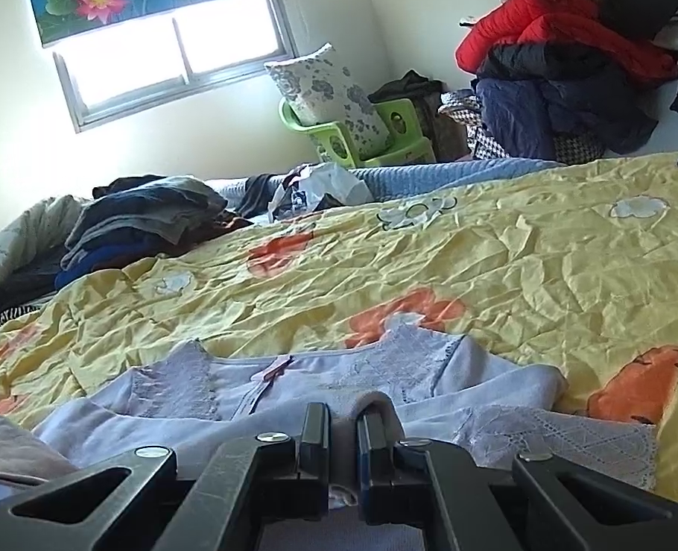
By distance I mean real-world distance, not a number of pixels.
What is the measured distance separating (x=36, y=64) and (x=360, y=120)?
4.570ft

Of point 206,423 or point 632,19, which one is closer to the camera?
point 206,423

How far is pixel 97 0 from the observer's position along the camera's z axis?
1.994 metres

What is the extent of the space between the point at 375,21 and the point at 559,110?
1.773m

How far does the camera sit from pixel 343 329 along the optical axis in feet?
1.470

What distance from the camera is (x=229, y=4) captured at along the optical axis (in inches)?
93.13

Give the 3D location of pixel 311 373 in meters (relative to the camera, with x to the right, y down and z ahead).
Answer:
(-0.019, 0.069, 0.387)

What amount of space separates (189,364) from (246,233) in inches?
18.18

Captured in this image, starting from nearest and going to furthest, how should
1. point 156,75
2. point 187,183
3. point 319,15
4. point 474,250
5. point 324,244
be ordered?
point 474,250
point 324,244
point 187,183
point 156,75
point 319,15

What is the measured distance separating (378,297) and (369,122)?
1.965 metres

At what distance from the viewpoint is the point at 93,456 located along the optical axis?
340mm

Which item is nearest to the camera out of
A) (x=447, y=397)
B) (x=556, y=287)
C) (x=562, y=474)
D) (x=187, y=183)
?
(x=562, y=474)

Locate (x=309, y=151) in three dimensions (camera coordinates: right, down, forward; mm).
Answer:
(-142, -597, 2641)

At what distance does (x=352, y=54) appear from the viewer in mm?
2750

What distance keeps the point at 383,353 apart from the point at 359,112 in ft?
6.789

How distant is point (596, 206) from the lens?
1.741 ft

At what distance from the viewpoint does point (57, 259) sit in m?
1.077

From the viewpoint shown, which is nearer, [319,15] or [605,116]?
[605,116]

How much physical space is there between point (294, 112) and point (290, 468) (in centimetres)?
230.7

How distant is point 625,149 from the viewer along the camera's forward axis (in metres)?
1.374

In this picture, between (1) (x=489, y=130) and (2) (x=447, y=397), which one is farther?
(1) (x=489, y=130)

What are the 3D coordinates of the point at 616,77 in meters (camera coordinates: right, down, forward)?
(0.755, -0.542, 1.311)

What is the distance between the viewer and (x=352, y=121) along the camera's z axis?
2.275m
